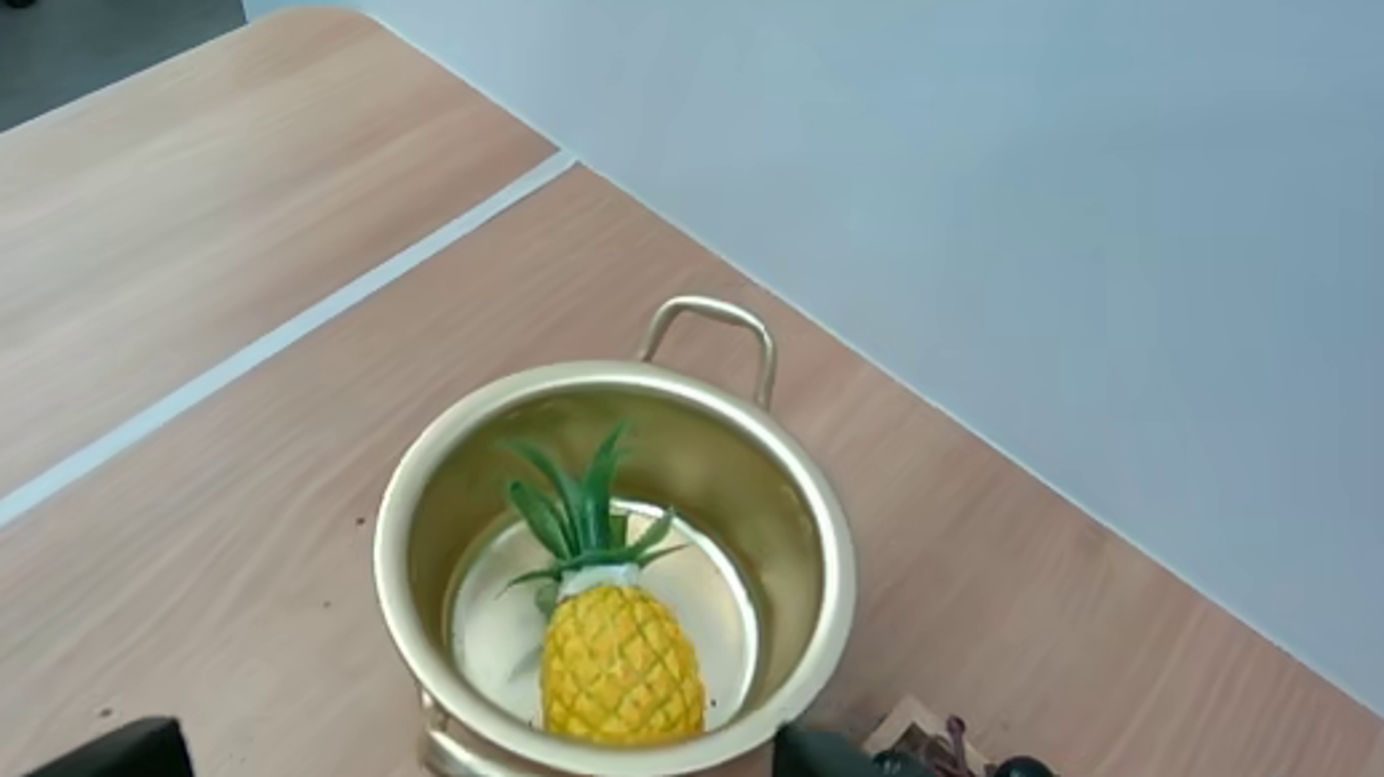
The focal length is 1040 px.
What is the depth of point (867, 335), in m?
0.507
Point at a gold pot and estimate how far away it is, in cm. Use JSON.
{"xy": [762, 580], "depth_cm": 41.4}
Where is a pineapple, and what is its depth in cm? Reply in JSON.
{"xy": [621, 668], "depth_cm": 34.6}
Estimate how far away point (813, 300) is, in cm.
51.9
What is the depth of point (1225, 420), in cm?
39.5
